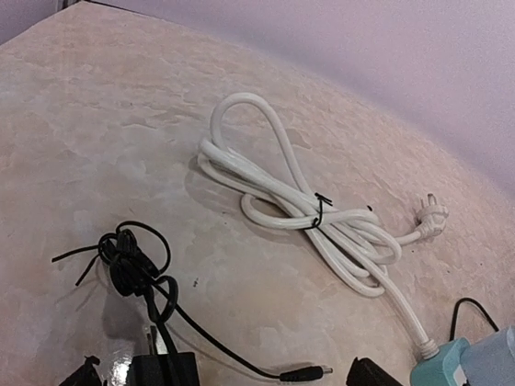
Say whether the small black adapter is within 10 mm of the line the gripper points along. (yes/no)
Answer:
No.
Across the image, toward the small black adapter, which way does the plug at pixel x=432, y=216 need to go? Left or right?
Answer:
Left.
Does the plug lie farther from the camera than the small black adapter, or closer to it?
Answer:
Farther.
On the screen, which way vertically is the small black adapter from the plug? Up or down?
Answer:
Down.
